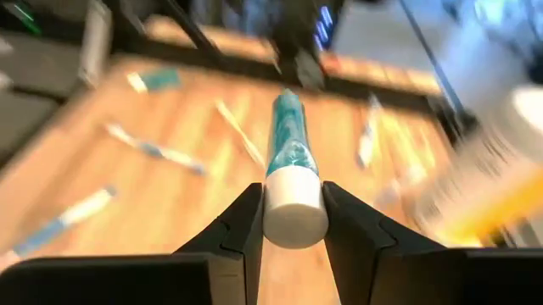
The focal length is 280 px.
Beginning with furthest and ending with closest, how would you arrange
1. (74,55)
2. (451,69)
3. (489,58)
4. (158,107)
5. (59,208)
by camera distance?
(489,58) > (451,69) > (74,55) > (158,107) > (59,208)

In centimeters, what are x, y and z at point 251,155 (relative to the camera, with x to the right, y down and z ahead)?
(-3.0, 0.8, 46.0)

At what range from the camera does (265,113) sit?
1.759 ft

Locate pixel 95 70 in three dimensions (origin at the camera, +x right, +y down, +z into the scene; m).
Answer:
(-0.340, -0.156, 0.534)

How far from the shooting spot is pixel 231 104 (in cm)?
53.8

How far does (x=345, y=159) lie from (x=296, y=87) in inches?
8.17

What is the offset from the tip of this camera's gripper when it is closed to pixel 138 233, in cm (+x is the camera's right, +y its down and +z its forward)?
(-17.7, 8.7, 24.0)

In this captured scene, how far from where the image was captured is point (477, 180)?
323 millimetres

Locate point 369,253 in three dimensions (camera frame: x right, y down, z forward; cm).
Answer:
(2.3, 2.4, 6.5)

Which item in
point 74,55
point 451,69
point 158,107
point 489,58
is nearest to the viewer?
point 158,107

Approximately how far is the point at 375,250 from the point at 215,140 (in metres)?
0.428

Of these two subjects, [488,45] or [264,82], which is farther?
[488,45]

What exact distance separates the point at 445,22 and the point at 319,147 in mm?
3804

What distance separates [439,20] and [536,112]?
384.3cm

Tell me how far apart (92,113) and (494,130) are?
0.576 meters

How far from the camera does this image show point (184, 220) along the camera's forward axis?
1.211 feet

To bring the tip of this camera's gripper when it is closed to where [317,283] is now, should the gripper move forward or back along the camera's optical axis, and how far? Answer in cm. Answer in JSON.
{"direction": "forward", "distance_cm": 23.2}

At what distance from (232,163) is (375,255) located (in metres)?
0.392

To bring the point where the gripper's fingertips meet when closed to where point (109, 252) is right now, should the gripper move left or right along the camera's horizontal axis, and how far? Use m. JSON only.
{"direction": "left", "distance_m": 0.203}

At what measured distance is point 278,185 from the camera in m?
0.095

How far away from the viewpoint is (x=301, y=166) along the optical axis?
102 mm

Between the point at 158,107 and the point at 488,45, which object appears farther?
the point at 488,45

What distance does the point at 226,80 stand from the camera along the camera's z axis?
58.9cm

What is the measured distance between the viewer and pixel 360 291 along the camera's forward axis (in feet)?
0.232

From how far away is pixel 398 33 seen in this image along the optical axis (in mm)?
2889

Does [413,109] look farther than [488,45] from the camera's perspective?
No

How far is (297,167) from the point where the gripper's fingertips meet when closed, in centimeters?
1.5
